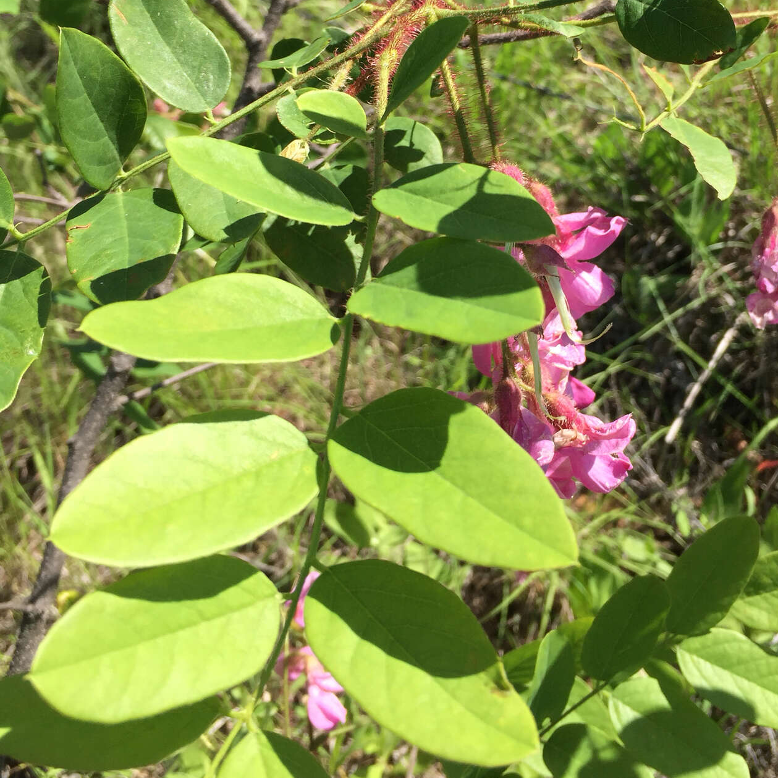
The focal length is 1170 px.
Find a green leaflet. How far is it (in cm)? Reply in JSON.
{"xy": [189, 490], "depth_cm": 17.5}
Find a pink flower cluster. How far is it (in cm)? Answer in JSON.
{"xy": [555, 358], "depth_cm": 24.9}
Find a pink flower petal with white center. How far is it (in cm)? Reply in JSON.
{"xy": [586, 232], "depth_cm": 24.2}
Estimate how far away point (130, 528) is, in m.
0.167
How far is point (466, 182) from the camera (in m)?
0.201
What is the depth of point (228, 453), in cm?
18.2
